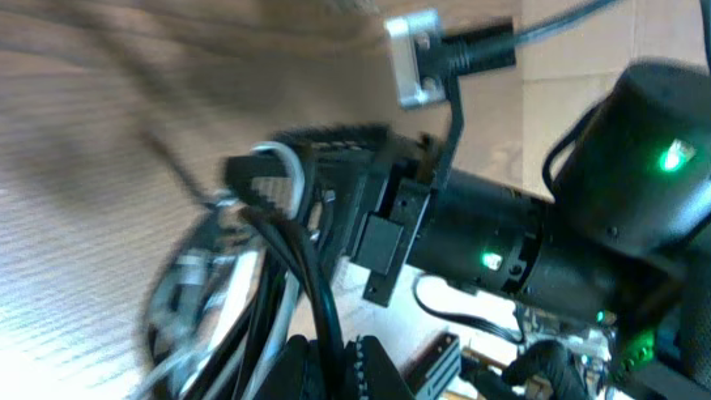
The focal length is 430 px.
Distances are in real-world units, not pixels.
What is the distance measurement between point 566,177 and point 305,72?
237 mm

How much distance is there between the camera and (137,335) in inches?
10.05

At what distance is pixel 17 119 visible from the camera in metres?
0.20

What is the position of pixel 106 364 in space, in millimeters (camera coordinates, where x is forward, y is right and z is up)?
(241, -148, -97)

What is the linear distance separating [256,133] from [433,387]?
41.9cm

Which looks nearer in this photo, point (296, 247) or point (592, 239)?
point (296, 247)

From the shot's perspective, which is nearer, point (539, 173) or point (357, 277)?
point (357, 277)

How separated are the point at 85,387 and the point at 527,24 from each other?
2.692 ft

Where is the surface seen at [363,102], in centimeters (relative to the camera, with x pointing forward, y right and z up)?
(42.2, 0.8, 9.6)

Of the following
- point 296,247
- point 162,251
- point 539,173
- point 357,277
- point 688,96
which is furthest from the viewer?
point 539,173

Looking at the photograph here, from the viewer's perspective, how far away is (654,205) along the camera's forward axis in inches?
6.22

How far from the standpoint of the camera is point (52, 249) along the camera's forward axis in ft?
0.70

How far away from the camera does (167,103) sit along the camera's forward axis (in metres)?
0.26

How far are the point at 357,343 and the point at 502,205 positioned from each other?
5.46 inches

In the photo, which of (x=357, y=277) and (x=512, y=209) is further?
(x=357, y=277)

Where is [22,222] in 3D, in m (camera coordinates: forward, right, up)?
(0.203, -0.167, -0.011)

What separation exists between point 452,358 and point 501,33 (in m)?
0.52

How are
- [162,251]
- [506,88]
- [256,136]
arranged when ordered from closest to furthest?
[162,251] → [256,136] → [506,88]

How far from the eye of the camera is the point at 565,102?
773mm

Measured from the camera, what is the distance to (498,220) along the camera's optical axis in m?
0.20

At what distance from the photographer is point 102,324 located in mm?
237

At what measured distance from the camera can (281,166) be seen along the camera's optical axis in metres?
0.20

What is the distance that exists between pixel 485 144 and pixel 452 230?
0.52m
